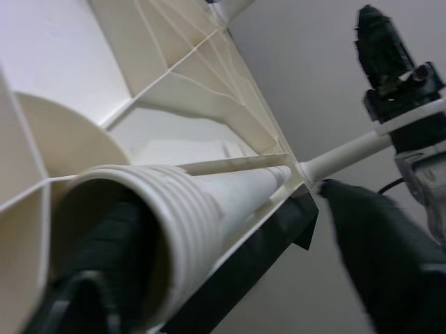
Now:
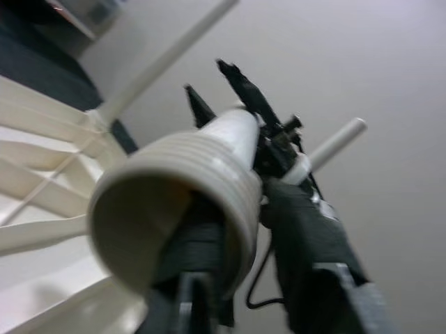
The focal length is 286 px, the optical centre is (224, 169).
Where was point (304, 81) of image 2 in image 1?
out of view
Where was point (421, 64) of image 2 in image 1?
out of view
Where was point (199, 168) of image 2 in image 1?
moved
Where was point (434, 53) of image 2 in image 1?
out of view
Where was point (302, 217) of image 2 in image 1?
on the gripper
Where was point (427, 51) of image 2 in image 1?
out of view
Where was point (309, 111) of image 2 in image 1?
out of view
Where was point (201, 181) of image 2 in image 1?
moved
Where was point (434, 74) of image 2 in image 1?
out of view
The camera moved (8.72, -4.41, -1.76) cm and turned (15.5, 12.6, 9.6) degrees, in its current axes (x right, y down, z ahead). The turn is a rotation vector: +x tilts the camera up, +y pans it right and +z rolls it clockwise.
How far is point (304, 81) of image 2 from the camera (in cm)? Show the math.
Same point in image 1: out of view, so can't triangulate
Depth ≈ 74.3 cm
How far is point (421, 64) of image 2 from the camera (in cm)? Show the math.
Same point in image 1: out of view, so can't triangulate
Depth ≈ 68.9 cm
